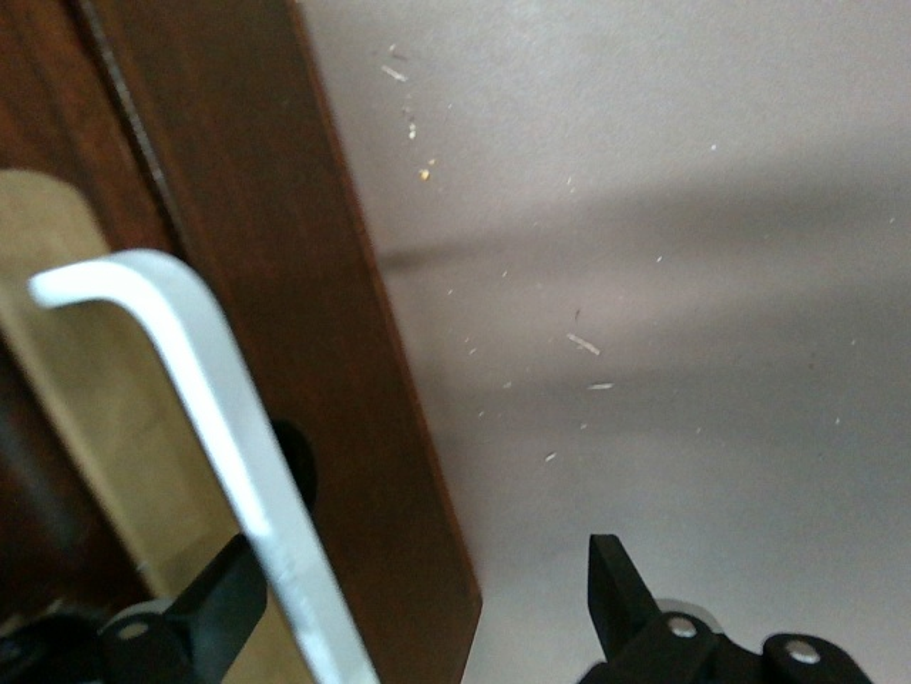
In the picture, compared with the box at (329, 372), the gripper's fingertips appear lower.
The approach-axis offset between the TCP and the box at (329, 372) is 5cm.
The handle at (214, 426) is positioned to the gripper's left.
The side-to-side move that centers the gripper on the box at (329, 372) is 4cm left.
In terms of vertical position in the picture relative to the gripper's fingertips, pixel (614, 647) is further down.
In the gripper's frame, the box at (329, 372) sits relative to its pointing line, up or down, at 5cm up.
